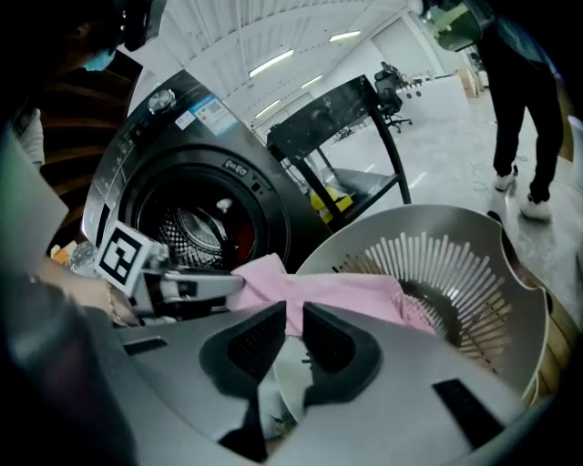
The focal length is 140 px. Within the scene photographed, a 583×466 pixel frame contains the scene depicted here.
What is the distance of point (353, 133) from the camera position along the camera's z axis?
10.672 feet

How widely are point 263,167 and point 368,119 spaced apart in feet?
14.19

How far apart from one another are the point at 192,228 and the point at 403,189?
4.121ft

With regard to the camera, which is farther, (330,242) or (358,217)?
(358,217)

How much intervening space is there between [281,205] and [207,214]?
56.6 centimetres

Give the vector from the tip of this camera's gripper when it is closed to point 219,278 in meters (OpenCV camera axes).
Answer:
(-0.082, 0.000, 0.043)

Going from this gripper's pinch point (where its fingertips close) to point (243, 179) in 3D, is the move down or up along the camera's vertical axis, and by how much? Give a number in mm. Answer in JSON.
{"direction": "up", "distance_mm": 184}

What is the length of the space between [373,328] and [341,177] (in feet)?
3.63

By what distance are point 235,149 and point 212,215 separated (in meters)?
0.56

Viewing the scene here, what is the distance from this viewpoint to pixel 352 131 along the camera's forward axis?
10.896 ft

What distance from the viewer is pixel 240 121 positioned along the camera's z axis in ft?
0.83

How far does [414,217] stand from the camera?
0.625 ft

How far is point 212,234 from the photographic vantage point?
0.74 metres

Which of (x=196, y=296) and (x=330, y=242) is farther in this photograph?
(x=330, y=242)

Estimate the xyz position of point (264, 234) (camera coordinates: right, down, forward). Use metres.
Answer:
(-0.080, 0.001, 0.380)

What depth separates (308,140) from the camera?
1.429ft

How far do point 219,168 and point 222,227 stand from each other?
0.55 metres

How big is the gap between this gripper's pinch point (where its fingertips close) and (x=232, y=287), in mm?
87

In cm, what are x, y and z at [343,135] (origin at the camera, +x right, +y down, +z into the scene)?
(148.4, -290.2, 339.0)

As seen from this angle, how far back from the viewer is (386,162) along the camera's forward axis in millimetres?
1497

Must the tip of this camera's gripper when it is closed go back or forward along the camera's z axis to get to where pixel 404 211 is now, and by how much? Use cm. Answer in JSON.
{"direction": "forward", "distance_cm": 8.9}

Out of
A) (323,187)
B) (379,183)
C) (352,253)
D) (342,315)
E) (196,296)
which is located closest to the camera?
(342,315)

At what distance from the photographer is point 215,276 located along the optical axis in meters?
0.15

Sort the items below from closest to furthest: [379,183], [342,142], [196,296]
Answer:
[196,296] < [379,183] < [342,142]

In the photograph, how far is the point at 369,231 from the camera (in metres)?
0.25

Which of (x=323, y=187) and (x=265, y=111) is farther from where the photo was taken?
(x=265, y=111)

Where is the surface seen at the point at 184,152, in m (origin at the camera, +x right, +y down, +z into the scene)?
(-0.245, -0.184, 0.235)
